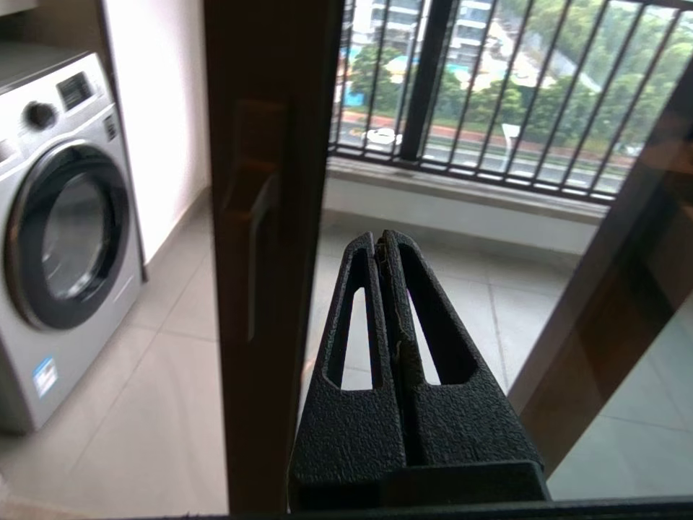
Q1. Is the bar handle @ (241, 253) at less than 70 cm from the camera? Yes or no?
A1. Yes

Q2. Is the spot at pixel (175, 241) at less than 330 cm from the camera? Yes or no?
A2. Yes

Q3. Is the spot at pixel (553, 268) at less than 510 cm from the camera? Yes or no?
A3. Yes

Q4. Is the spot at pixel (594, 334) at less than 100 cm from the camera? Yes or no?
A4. Yes

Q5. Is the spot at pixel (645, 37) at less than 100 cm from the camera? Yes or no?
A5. No

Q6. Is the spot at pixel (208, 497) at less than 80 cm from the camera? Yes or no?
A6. No

